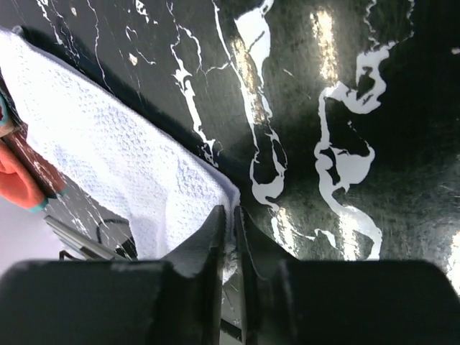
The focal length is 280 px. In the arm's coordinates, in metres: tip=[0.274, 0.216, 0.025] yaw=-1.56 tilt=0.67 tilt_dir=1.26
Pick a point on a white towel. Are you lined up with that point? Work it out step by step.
White towel: pixel (128, 164)
Going straight down, the gripper lands at: (230, 211)
Offset right in the image ~ -0.087 m
Offset up in the image ~ -0.006 m, after correcting for the viewing angle (in raw pixels, the point is above the landing spot)
Image right, in the arm's axes = (cos(yaw), sin(yaw)) = (cos(-1.56), sin(-1.56)) = (0.011, -1.000)
Image up, in the arm's axes = (-sin(yaw), cos(yaw)) = (1.000, 0.011)
Move = offset right * image right + offset up * image up = -0.087 * (0.011, -1.000) + (-0.006) * (1.000, 0.011) = (-0.007, 0.087) m
Goal = tip + move = (0.274, 0.216) + (-0.007, 0.087) = (0.267, 0.303) m
Length of the move = sqrt((-0.007)**2 + 0.087**2) = 0.087 m
Lined up (within 0.02 m)? 0.087 >= 0.02, so no
